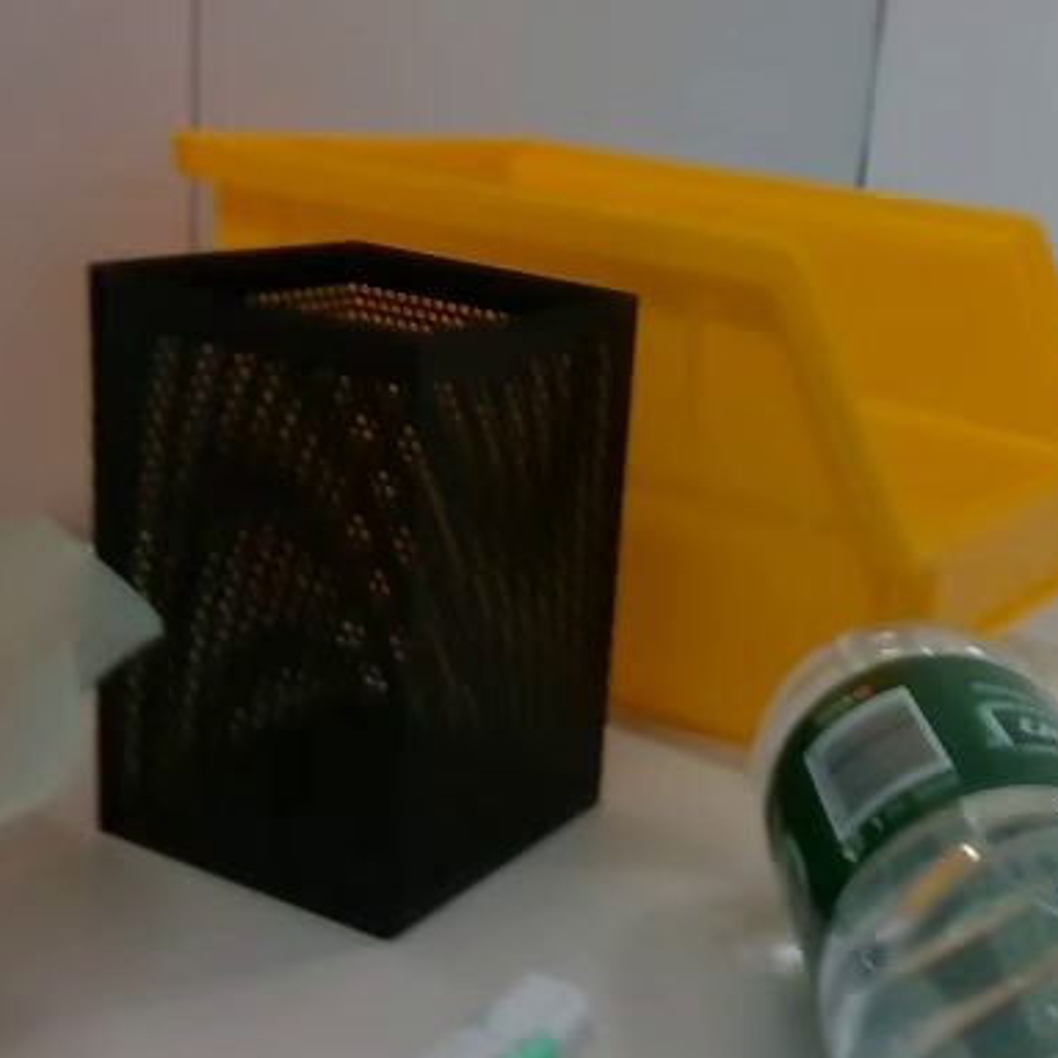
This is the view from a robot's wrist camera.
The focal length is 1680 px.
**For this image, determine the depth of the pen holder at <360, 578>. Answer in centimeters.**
28.6 cm

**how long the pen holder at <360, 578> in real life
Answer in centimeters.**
14.3 cm

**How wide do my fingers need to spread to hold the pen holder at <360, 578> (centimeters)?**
9.0 cm

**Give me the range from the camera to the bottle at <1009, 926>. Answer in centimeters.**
22.2 cm

